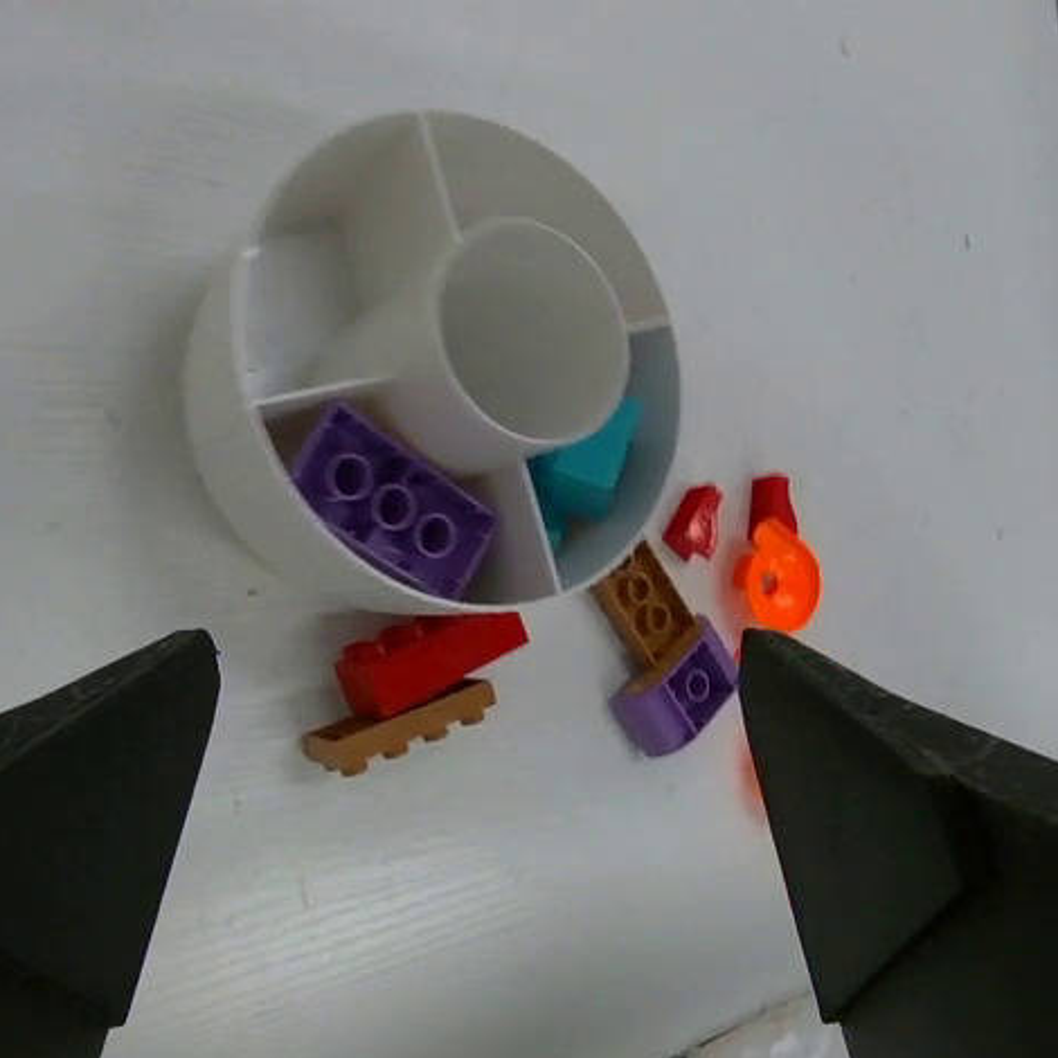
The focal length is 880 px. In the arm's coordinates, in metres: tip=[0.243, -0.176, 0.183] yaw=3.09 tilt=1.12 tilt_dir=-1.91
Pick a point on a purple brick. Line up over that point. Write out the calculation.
Purple brick: pixel (377, 494)
Going straight down, the gripper lands at: (226, 669)
Offset right in the picture ≈ 0.021 m
Offset up in the picture ≈ 0.047 m
Picture right, in the arm's axes = (cos(yaw), sin(yaw)) = (cos(3.09), sin(3.09)) = (-0.999, 0.052)
Picture up, in the arm's axes = (-sin(yaw), cos(yaw)) = (-0.052, -0.999)
Move = offset right × picture right + offset up × picture up = 0.021 × (-0.999, 0.052) + 0.047 × (-0.052, -0.999) = (-0.023, -0.046) m
Goal = tip + move = (0.243, -0.176) + (-0.023, -0.046) = (0.220, -0.222) m
Length of the move = √((-0.023)² + (-0.046)²) = 0.051 m
Already lined up (within 0.02 m)? 0.051 ≥ 0.02, so no
